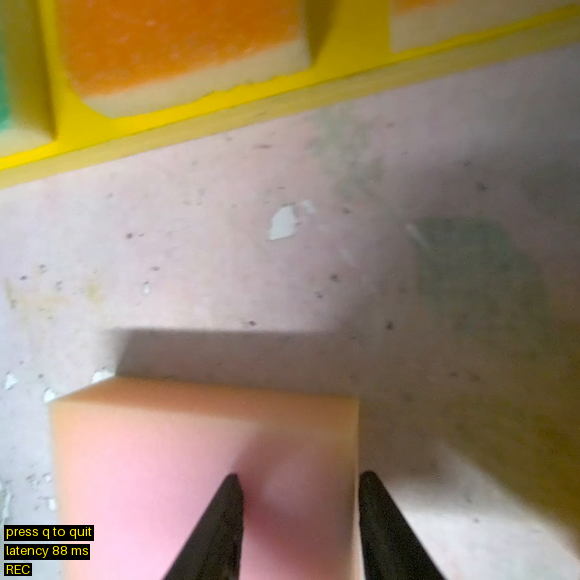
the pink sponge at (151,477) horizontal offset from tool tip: Left by 4.2 centimetres.
